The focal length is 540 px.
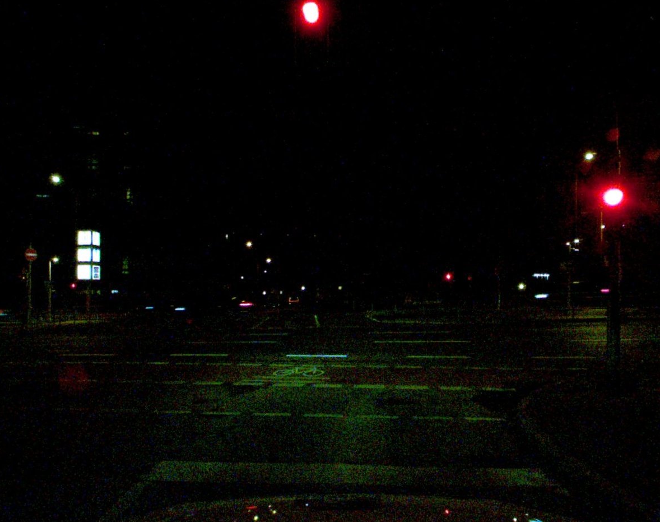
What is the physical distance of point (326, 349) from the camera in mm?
14928

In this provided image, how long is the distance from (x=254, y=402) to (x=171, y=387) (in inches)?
75.3

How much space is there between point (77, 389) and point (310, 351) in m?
6.55

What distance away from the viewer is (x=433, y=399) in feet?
26.1

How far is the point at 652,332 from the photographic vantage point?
1785 centimetres

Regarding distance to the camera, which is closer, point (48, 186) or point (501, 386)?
point (501, 386)

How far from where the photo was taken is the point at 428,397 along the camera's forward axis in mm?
7985

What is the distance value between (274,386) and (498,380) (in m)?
4.01

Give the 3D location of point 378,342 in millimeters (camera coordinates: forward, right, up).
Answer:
(16668, 1505, -2491)

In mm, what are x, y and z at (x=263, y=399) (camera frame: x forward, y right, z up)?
(7897, -984, -2013)

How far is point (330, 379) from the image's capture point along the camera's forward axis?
378 inches

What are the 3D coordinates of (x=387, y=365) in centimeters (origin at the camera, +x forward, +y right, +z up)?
(1152, 124, -222)

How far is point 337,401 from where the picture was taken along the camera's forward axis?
7.73 m

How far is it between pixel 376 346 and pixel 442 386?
650 centimetres

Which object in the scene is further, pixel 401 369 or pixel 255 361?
pixel 255 361

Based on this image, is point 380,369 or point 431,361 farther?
point 431,361

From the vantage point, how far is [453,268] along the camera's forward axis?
167ft

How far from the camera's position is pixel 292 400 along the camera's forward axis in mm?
7763

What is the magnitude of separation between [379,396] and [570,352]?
304 inches

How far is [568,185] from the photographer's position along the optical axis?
49.2 metres

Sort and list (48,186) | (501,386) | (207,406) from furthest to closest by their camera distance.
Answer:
(48,186) → (501,386) → (207,406)

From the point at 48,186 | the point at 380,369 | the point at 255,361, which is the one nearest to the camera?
the point at 380,369

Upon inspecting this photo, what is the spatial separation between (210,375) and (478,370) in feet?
17.3
